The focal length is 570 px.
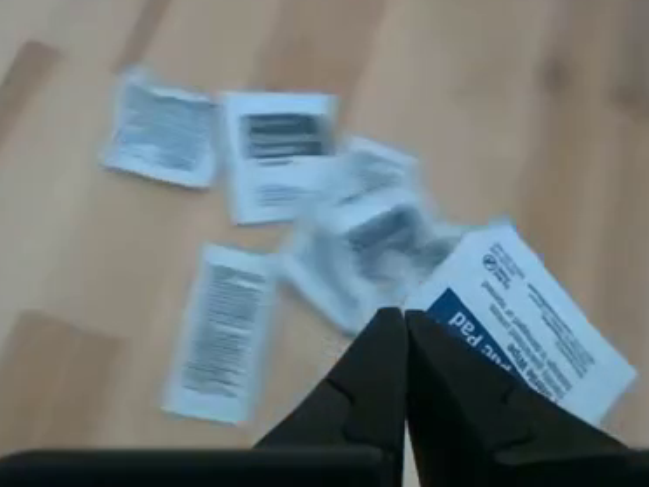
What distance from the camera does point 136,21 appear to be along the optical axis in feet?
0.807

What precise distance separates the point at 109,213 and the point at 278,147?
0.073 metres

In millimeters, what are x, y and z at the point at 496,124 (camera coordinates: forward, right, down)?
(268, 83, -57)

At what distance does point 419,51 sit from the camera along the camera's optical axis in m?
0.271

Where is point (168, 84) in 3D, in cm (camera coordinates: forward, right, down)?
(24.1, -6.6, -6.7)

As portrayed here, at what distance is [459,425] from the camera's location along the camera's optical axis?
0.067 meters

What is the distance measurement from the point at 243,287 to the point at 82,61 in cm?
11.5

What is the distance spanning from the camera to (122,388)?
20.7 centimetres

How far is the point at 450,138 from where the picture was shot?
261 mm

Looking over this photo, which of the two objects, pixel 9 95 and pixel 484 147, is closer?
pixel 9 95

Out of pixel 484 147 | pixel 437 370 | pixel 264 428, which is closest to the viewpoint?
pixel 437 370

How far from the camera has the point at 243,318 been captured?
221mm

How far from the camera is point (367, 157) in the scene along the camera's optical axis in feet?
0.820

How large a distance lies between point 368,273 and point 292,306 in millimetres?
34

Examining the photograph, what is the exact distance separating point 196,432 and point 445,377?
0.506 feet

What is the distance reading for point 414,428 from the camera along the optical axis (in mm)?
89

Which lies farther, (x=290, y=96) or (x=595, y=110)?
(x=595, y=110)

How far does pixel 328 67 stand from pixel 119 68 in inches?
3.55

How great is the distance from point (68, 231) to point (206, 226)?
51 millimetres

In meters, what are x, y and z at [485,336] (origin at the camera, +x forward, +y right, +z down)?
(0.237, 0.069, 0.039)

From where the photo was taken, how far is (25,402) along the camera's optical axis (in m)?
0.199

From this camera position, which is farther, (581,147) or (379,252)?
(581,147)

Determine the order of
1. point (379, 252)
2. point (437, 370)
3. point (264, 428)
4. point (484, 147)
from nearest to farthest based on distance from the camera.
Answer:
point (437, 370) < point (264, 428) < point (379, 252) < point (484, 147)
